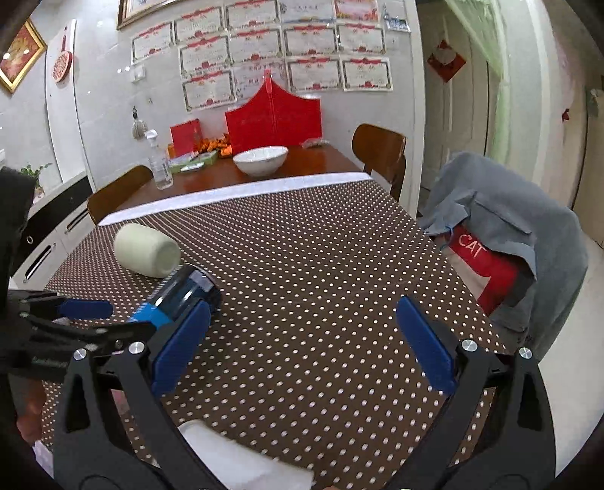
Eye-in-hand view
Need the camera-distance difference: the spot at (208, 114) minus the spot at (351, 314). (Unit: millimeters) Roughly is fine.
about 787 mm
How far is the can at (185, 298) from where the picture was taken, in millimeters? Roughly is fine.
about 201 mm
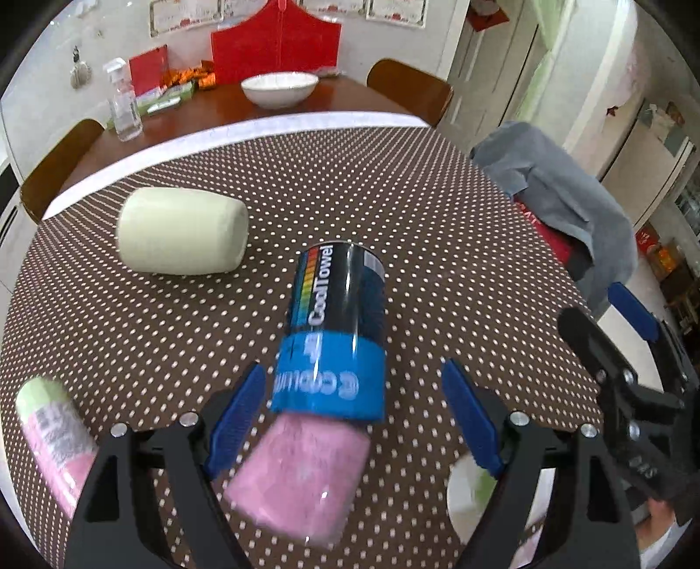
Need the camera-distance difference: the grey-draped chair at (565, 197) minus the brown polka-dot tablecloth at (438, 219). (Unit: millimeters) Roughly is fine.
about 138 mm
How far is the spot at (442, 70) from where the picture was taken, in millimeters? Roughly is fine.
about 954 mm
